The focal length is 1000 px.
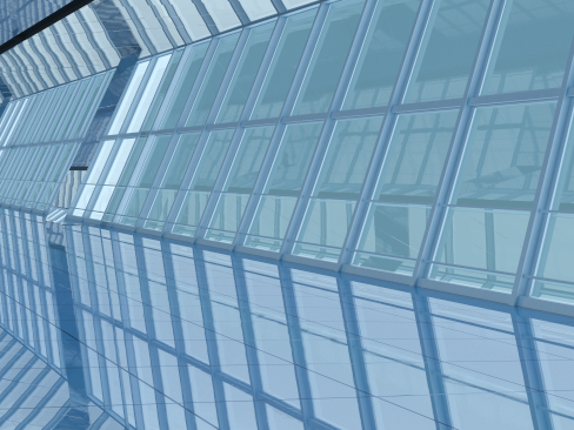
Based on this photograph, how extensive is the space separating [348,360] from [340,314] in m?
2.54

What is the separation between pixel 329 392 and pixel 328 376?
0.49 meters

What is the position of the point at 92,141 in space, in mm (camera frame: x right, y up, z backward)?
(-4915, 1858, -26563)

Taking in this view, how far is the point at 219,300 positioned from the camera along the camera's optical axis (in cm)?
975

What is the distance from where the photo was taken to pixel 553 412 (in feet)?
17.3

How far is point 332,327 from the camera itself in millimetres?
8213

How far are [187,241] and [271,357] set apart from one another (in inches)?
553

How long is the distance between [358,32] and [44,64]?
43.7 ft

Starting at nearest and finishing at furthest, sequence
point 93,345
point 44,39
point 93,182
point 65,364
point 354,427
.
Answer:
point 354,427 → point 65,364 → point 93,345 → point 44,39 → point 93,182

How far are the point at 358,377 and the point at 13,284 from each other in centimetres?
498

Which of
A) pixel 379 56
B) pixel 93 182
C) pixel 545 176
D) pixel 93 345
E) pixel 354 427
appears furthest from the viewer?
pixel 379 56

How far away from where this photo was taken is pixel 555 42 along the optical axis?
46215 millimetres

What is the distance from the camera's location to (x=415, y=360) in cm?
676

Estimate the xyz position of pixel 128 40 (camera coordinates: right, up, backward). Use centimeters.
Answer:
(-362, 380, -2295)

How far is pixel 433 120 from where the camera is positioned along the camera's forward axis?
135 ft

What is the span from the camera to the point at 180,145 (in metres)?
40.5

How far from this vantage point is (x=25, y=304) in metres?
8.53

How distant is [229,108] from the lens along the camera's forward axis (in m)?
39.2

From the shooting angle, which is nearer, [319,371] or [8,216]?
[319,371]

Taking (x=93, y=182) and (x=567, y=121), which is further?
(x=93, y=182)

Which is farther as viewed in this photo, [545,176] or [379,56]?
[379,56]

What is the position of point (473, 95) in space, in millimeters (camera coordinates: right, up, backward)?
(2386, 1441, -13025)

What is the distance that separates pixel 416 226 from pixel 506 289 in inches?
234
